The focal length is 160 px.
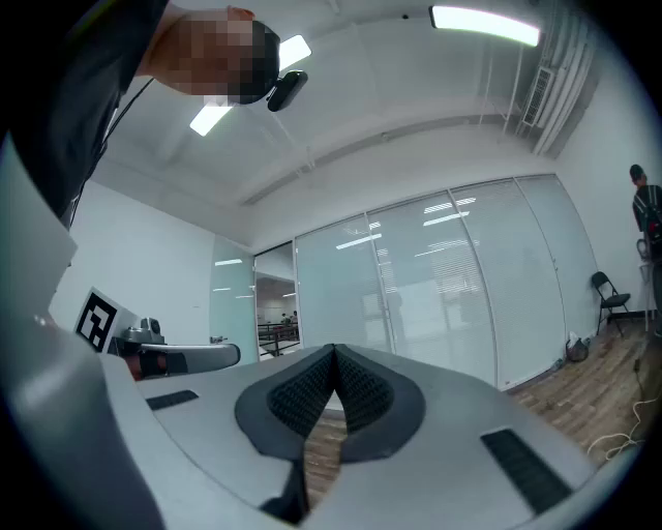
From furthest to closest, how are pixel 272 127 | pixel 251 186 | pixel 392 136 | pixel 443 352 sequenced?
pixel 251 186 > pixel 392 136 > pixel 272 127 > pixel 443 352

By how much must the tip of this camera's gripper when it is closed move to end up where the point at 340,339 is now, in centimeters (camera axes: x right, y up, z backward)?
(8.3, -75.0, -158.8)

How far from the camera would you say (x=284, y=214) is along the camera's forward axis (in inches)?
96.72

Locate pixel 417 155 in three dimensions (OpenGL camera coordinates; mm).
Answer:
(1140, 1549, -1717)

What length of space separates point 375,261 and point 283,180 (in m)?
2.172

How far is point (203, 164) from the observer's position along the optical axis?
5.624 ft

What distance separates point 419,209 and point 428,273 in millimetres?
756

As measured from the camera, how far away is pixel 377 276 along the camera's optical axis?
1.681 m

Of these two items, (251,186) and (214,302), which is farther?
(251,186)

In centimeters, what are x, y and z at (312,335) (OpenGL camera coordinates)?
(-26.3, -83.2, -183.8)

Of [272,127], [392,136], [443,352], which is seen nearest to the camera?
[443,352]

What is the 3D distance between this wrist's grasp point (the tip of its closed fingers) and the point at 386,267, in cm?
165.8

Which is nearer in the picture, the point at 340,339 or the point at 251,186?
the point at 340,339

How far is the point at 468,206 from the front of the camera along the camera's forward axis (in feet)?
4.522

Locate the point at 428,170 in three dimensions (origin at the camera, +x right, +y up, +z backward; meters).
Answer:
(1.210, 1.261, -1.625)

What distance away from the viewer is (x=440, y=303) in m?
1.366

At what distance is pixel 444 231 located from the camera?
1.467 metres

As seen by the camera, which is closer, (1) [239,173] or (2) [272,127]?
(2) [272,127]

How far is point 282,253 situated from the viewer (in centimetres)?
244.5

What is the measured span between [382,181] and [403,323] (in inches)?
69.06

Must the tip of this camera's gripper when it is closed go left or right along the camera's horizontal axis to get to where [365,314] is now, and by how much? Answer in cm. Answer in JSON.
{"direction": "right", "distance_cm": 35.0}

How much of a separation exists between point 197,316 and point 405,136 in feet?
12.248

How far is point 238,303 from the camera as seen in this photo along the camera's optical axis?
6.721 ft

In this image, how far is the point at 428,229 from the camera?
1.544 m

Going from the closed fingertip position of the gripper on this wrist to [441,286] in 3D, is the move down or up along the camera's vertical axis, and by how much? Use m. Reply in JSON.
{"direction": "down", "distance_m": 0.123}

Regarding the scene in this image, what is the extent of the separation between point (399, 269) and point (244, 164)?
8.825 ft

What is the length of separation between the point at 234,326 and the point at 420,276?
240.7 centimetres
